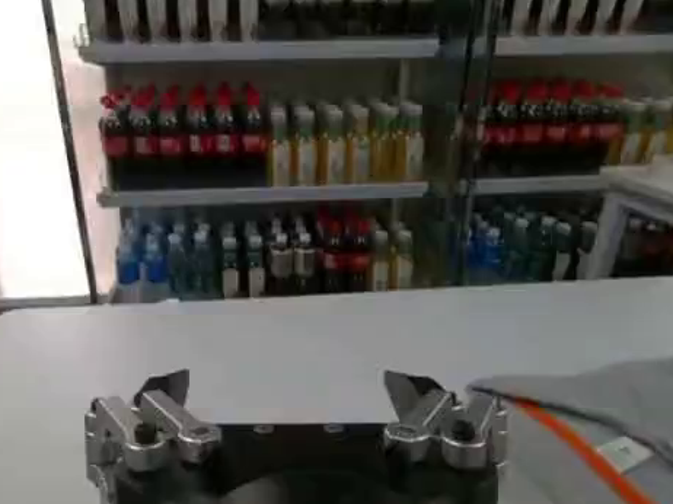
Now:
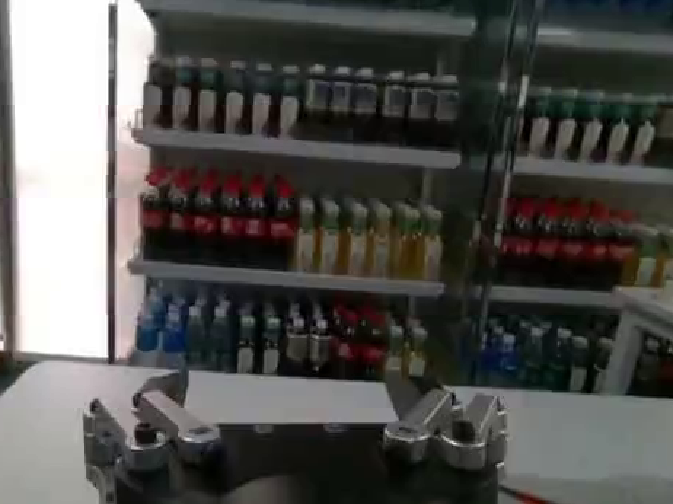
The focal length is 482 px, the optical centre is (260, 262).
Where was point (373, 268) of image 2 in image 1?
[353, 174]
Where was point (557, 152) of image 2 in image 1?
[541, 27]
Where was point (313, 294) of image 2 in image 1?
[295, 208]
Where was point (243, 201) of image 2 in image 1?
[211, 116]
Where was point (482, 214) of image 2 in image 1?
[464, 106]
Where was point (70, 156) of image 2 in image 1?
[18, 86]
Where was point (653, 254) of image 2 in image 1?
[639, 129]
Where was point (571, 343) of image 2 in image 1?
[555, 230]
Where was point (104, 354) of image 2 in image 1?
[85, 292]
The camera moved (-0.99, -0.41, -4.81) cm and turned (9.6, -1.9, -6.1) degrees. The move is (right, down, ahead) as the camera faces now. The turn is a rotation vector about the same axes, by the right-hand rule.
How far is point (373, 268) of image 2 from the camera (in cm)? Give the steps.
Same point in image 1: (353, 174)
Lens distortion: small
Corrected for the turn = (353, 174) rotated by (-9.6, 1.9, 6.1) degrees = (373, 266)
Shift in y = 266 - 268 = -2 px, too small to triangulate
Estimated depth ≈ 136.1 cm
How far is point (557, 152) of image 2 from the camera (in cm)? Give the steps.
Same point in image 1: (541, 27)
Lens distortion: small
Corrected for the turn = (541, 27) rotated by (-9.6, 1.9, 6.1) degrees = (564, 146)
Shift in x = 564 - 557 = 7 px, too small to triangulate
Estimated depth ≈ 132.7 cm
